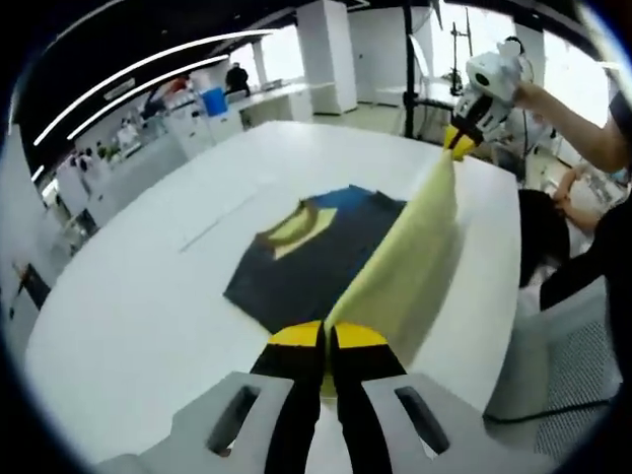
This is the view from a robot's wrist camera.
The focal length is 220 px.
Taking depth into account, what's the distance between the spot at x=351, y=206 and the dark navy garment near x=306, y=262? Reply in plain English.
Going straight from the spot at x=351, y=206 to the dark navy garment near x=306, y=262 covers 5.9 inches.
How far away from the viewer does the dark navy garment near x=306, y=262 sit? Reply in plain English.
Seen from the camera, the dark navy garment near x=306, y=262 lies at a depth of 13.0 inches.
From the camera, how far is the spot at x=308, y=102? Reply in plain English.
Relative to the camera, the spot at x=308, y=102 sits at a depth of 110.5 inches.
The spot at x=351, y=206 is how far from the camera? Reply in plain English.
The distance from the camera to the spot at x=351, y=206 is 16.1 inches.
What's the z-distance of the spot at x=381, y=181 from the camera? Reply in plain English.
The camera is separated from the spot at x=381, y=181 by 18.5 inches.
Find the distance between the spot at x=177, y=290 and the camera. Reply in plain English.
The depth of the spot at x=177, y=290 is 12.9 inches.
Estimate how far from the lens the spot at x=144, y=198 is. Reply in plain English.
The spot at x=144, y=198 has a depth from the camera of 26.6 inches.
